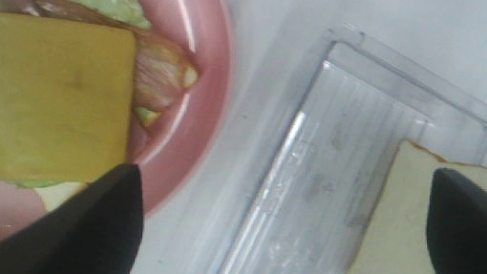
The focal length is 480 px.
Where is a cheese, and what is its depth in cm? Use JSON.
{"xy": [59, 74], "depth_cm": 23.7}
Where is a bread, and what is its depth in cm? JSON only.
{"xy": [391, 271], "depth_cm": 30.0}
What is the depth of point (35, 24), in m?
0.235
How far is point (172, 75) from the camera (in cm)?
26.7
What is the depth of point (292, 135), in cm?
32.5
